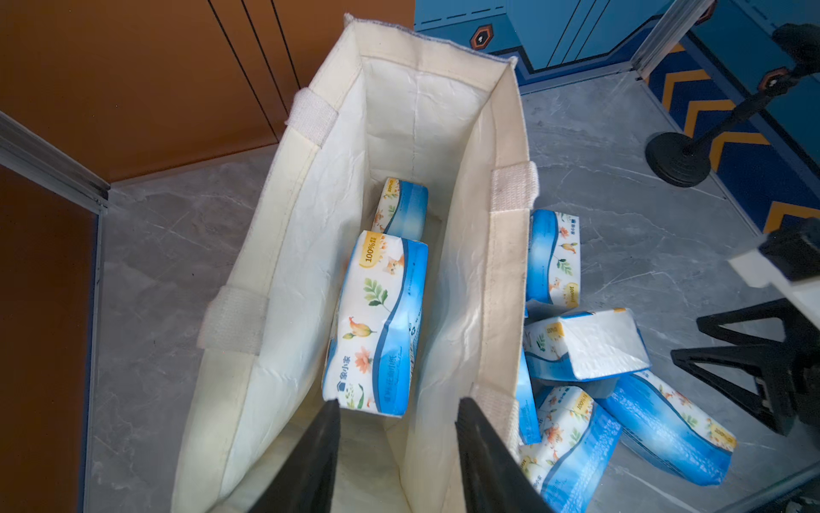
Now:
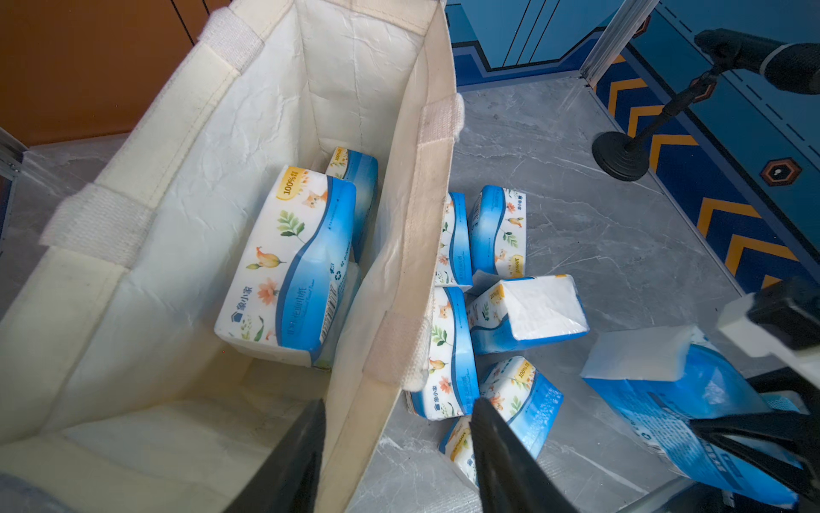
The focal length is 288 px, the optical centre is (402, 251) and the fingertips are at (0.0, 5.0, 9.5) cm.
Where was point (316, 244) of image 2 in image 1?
[399, 311]
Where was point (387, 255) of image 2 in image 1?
[466, 322]
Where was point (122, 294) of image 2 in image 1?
[254, 378]
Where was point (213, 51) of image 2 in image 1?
[299, 133]
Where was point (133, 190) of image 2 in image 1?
[251, 283]
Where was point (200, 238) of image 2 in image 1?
[299, 310]
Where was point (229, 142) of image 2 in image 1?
[313, 213]
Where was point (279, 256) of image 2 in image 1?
[370, 325]
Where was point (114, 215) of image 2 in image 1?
[243, 310]
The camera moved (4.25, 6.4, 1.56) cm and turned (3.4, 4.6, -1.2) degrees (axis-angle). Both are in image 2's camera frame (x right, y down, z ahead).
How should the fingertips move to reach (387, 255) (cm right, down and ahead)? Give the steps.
Match in image 1: (466, 322)
Lens distortion: small
With the camera's turn undone = (466, 322) rotated by (-3.4, -4.6, 1.2) degrees = (441, 340)
Shift in y = 340 - 255 = 85 px
Pixels from centre = 340 - 251 = 89 px
Depth = (focal length * move down - pixels from centre * move ahead) / shift = (288 * 6.4 - 89 * 1.56) / 85 = (1843.2 - 138.84) / 85 = 1704.36 / 85 = 20.1 cm
Right of the camera = (x - centre x) * depth / focal length = (387 - 402) * 20.1 / 288 = -1.0 cm
Down from the camera = (y - centre y) * depth / focal length = (255 - 251) * 20.1 / 288 = 0.3 cm
Offset = (right, down, depth) - fingertips = (-1.0, 0.3, 20.1) - (0.0, 5.0, 9.5) = (-1.0, -4.7, 10.6) cm
Would the fingertips close on that exact spot? no
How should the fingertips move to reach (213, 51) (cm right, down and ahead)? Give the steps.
Match in image 1: (299, 133)
Lens distortion: small
With the camera's turn undone = (299, 133) rotated by (-3.4, -4.6, 1.2) degrees = (277, 147)
Shift in y = 147 - 51 = 96 px
Pixels from centre = 147 - 251 = -104 px
Depth = (focal length * move down - pixels from centre * move ahead) / shift = (288 * 6.4 - (-104) * 1.56) / 96 = (1843.2 - (-162.24)) / 96 = 2005.44 / 96 = 20.9 cm
Right of the camera ≈ -13.8 cm
Down from the camera ≈ -13.7 cm
Offset = (right, down, depth) - fingertips = (-13.8, -13.7, 20.9) - (0.0, 5.0, 9.5) = (-13.8, -18.7, 11.4) cm
Would the fingertips close on that exact spot? no
